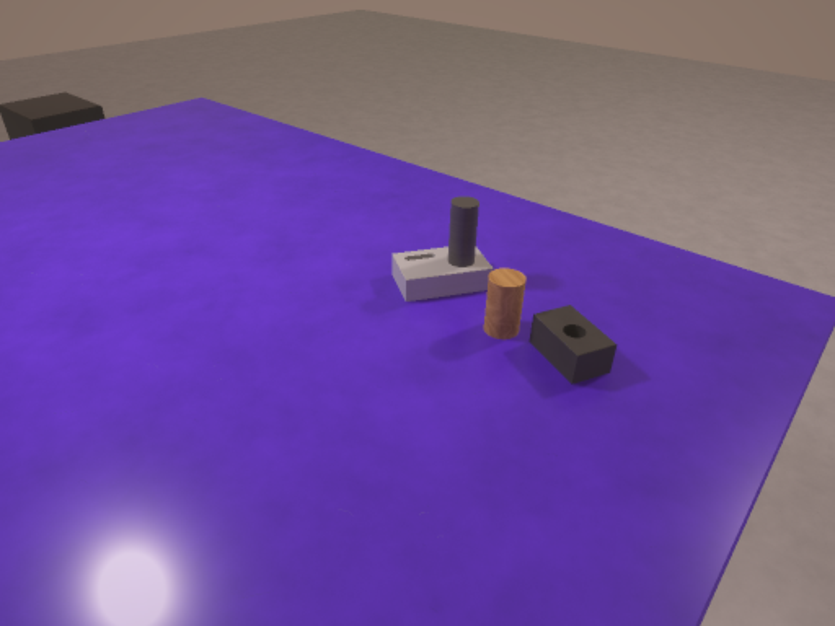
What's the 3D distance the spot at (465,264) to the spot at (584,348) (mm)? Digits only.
158
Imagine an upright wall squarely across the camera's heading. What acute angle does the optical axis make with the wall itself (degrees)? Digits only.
56
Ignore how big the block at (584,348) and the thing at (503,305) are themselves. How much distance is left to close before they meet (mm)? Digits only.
13
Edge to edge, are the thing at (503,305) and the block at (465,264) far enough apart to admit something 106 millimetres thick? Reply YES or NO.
NO
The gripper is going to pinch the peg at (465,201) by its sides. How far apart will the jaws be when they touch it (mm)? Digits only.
26
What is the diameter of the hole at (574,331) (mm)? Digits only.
19
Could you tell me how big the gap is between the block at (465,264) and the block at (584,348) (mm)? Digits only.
88
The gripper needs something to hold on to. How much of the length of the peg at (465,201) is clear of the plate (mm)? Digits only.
62
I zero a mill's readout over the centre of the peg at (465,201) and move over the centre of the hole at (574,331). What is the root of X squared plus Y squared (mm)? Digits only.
150
